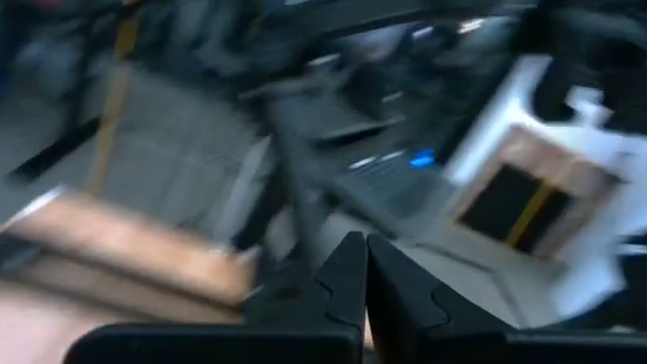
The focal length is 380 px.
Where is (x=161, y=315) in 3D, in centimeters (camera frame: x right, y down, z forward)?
(-22.0, 18.1, 51.4)

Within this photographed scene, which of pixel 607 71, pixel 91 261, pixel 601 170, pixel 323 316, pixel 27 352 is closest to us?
pixel 323 316

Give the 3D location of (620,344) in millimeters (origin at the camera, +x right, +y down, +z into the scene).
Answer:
(28, 15, 35)

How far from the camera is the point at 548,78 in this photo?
235 millimetres

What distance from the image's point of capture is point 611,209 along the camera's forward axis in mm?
2973

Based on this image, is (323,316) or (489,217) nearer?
(323,316)

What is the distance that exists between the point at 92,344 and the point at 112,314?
539 millimetres

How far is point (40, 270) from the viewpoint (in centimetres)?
49.1

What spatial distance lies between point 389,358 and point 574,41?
0.237 metres

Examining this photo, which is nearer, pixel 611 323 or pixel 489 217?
pixel 611 323

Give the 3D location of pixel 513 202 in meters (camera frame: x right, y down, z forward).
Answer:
(1.589, 0.172, 3.157)

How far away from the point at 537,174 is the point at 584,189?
1.335 ft

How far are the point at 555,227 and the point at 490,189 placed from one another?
0.679 metres

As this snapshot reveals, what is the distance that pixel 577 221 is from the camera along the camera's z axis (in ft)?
10.323

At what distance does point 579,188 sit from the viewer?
10.009ft

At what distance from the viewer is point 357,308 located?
65 mm

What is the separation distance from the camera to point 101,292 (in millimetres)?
503

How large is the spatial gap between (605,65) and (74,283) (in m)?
0.602

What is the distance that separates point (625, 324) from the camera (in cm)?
44.8

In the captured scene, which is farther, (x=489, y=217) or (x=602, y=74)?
(x=489, y=217)

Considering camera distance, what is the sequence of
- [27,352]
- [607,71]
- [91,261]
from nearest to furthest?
[607,71] → [27,352] → [91,261]

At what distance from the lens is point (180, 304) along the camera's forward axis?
54.2 centimetres
